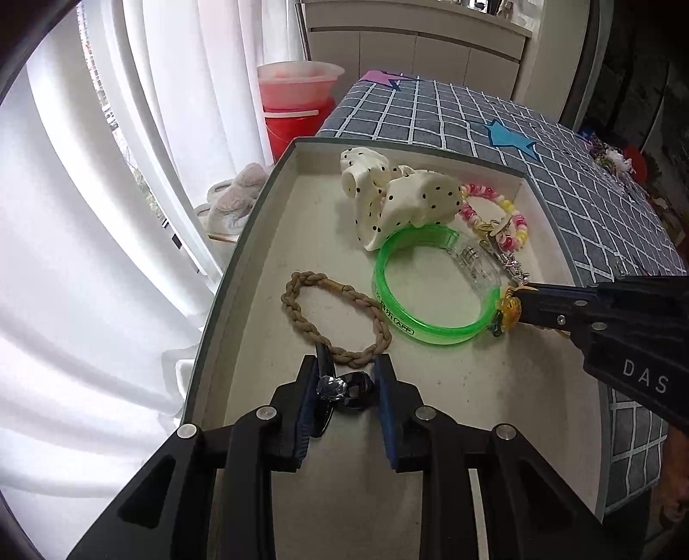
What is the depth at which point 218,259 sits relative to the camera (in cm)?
72.7

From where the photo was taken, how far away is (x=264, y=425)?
0.233 feet

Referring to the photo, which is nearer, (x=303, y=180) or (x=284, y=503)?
(x=284, y=503)

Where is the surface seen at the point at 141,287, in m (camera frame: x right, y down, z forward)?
(-0.399, -0.014, 0.402)

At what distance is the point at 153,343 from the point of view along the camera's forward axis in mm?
504

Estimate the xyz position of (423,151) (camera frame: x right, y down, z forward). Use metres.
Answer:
(0.062, -0.116, 0.188)

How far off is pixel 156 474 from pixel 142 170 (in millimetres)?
595

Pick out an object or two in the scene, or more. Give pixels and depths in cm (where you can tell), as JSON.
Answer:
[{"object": "green bangle", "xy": [431, 332]}, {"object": "braided brown hair tie", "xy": [302, 310]}, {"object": "red bucket", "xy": [297, 108], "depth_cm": 82.2}, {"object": "yellow flower charm", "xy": [508, 310], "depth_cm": 12.4}, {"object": "beige tray", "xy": [276, 241], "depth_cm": 17.4}, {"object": "clear gem", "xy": [332, 388]}]

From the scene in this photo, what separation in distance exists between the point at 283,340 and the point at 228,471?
0.292 feet

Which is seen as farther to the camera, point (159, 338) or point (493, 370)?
point (159, 338)

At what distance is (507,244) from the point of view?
6.68 inches

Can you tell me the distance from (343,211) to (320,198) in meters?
0.023

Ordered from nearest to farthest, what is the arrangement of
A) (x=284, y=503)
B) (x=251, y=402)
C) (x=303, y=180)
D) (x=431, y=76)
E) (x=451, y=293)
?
(x=284, y=503) → (x=251, y=402) → (x=451, y=293) → (x=303, y=180) → (x=431, y=76)

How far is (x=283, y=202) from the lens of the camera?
18.7 cm

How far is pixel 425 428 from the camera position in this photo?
2.80 inches

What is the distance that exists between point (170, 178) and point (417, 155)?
0.534 metres

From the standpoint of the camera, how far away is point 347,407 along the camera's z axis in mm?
120

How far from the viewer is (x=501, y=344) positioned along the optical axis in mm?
136
